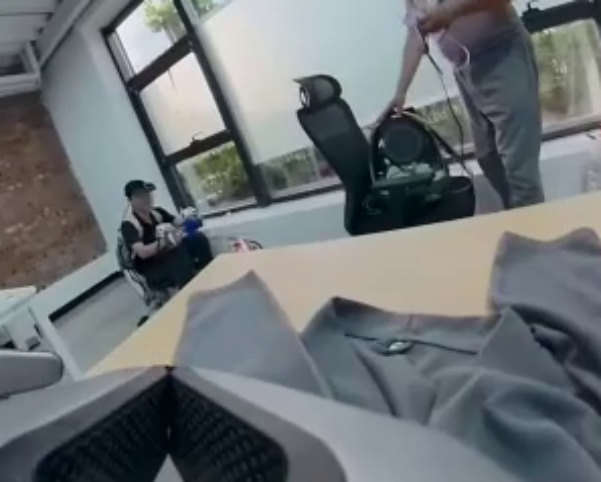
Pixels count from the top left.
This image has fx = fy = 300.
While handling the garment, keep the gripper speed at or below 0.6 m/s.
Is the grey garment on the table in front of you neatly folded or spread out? The grey garment is spread out loosely on the table.
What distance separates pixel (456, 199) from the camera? 1.35 metres
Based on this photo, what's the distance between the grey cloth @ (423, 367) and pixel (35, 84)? 3.68 metres
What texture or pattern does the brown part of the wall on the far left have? A brick pattern.
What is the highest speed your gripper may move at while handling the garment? My gripper may move at no more than 0.6 m/s.
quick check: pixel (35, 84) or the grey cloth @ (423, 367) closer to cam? The grey cloth @ (423, 367)
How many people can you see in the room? Two people.
